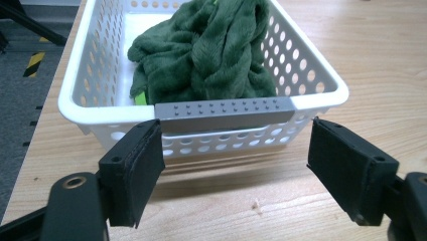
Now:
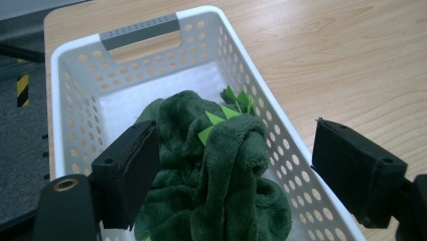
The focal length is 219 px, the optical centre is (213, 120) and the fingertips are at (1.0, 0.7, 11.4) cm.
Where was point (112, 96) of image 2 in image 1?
[137, 15]
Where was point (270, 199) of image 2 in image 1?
[260, 76]
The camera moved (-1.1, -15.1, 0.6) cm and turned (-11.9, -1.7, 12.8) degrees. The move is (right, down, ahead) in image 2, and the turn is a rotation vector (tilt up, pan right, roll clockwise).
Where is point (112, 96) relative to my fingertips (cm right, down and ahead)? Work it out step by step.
In image 1: (137, 15)
Lens distortion: small
Corrected for the turn = (137, 15) rotated by (11.9, 1.7, -12.8) degrees = (106, -24)
Disparity in y = -24 - 96 = -120 px
Pixels from centre = -24 - 120 = -144 px
Depth = (focal length × move down - pixels from centre × move ahead) / disparity = (219 × (-15.1) - (-144) × 0.6) / (-120) = (-3306.9 - (-86.4)) / (-120) = -3220.5 / (-120) = 26.8 cm
Right of the camera = (x - centre x) × depth / focal length = (112 - 213) × 26.8 / 219 = -12.4 cm
Down from the camera = (y - centre y) × depth / focal length = (96 - 120) × 26.8 / 219 = -2.9 cm
From the fingertips = (right, down, depth) - fingertips = (-12.4, -2.9, 26.8) - (1.0, 0.7, 11.4) = (-13.4, -3.6, 15.4) cm
Between the fingers? no
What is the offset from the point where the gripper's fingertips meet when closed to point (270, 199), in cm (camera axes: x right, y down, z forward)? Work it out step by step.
In image 1: (260, 76)
Lens distortion: small
Corrected for the turn = (260, 76) rotated by (11.9, 1.7, -12.8) degrees = (253, 15)
Disparity in y = 15 - 199 = -184 px
Pixels from centre = 15 - 120 = -105 px
Depth = (focal length × move down - pixels from centre × move ahead) / disparity = (219 × (-15.1) - (-105) × 0.6) / (-184) = (-3306.9 - (-63)) / (-184) = -3243.9 / (-184) = 17.6 cm
Right of the camera = (x - centre x) × depth / focal length = (270 - 213) × 17.6 / 219 = 4.6 cm
Down from the camera = (y - centre y) × depth / focal length = (199 - 120) × 17.6 / 219 = 6.3 cm
From the fingertips = (right, down, depth) - fingertips = (4.6, 6.3, 17.6) - (1.0, 0.7, 11.4) = (3.6, 5.6, 6.2) cm
Between the fingers? no
